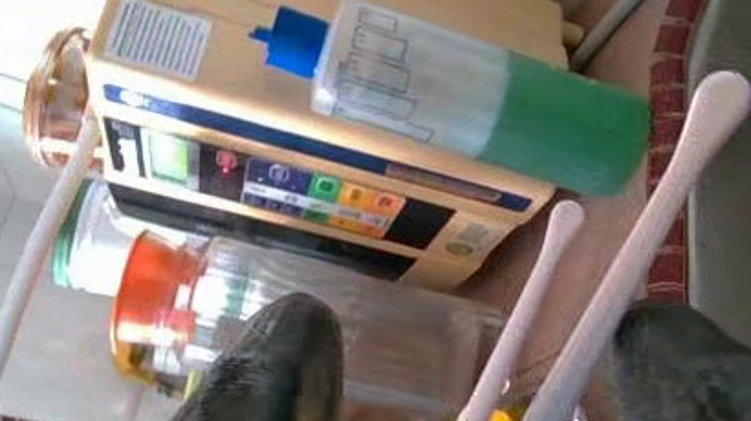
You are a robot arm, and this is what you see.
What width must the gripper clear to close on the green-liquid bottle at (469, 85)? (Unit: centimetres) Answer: 5.5
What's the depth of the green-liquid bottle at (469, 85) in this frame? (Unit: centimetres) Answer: 35.5
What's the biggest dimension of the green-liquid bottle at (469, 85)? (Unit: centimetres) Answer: 19.3
